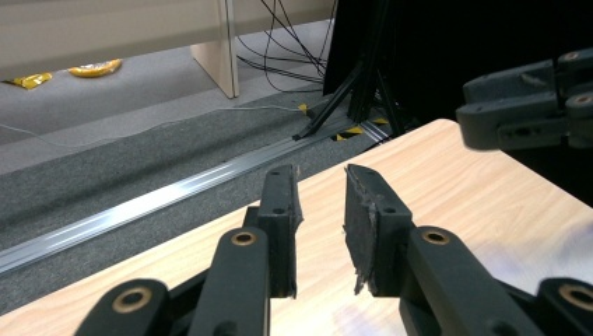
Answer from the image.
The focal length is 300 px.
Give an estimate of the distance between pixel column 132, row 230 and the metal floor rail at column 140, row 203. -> 0.4 ft
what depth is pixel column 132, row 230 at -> 3.3 ft
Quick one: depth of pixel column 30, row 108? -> 4.6 ft
